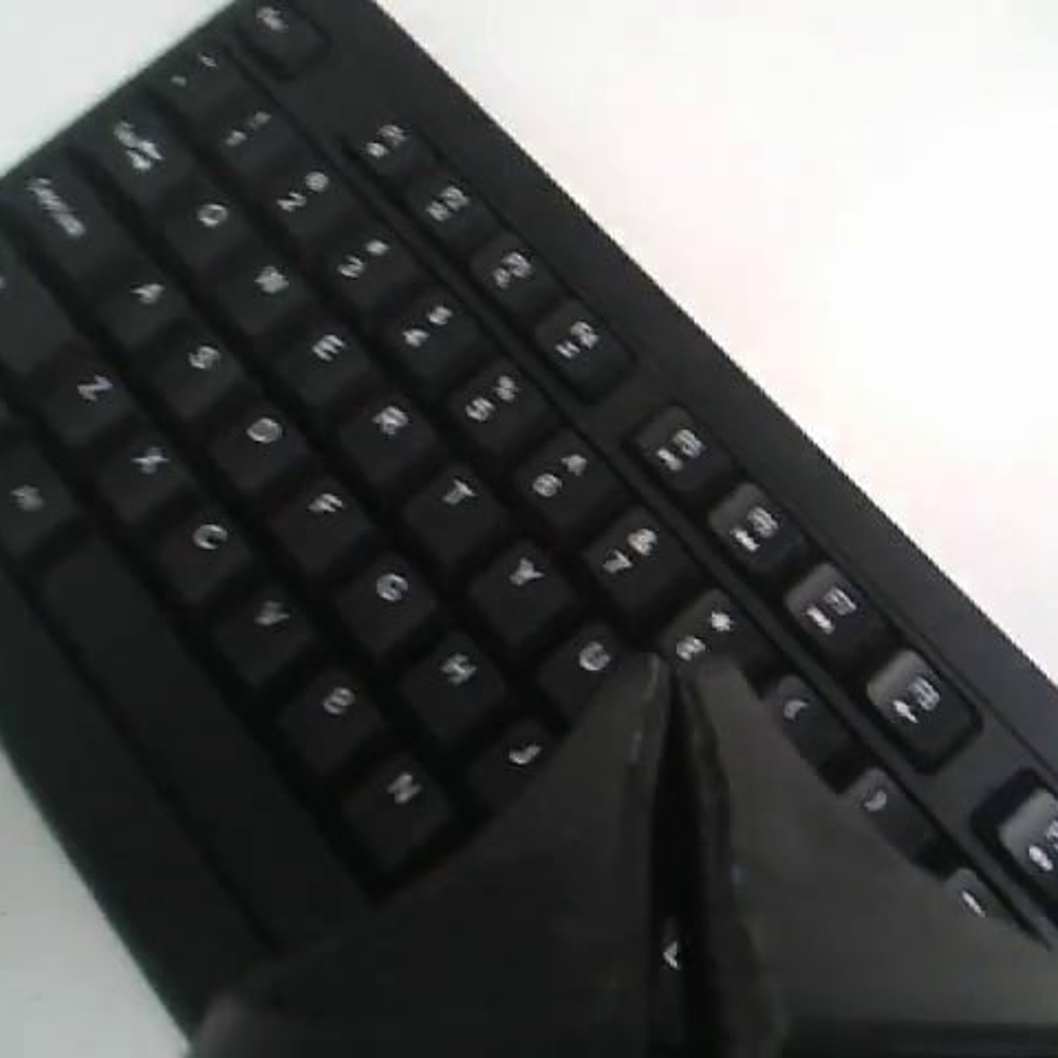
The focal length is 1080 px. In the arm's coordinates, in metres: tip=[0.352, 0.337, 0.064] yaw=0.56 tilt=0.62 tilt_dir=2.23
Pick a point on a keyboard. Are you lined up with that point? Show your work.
Keyboard: pixel (342, 450)
Going straight down, the gripper lands at: (682, 787)
Offset right in the picture ≈ -0.063 m
Offset up in the picture ≈ 0.058 m
Picture right, in the arm's axes = (cos(yaw), sin(yaw)) = (cos(0.56), sin(0.56)) = (0.847, 0.531)
Picture up, in the arm's axes = (-sin(yaw), cos(yaw)) = (-0.531, 0.847)
Move = offset right · picture right + offset up · picture up = -0.063 · (0.847, 0.531) + 0.058 · (-0.531, 0.847) = (-0.084, 0.016) m
New position = tip + move = (0.352, 0.337) + (-0.084, 0.016) = (0.268, 0.353) m
Distance to move = √((-0.084)² + 0.016²) = 0.086 m
Lined up (within 0.02 m)? 0.086 ≥ 0.02, so no
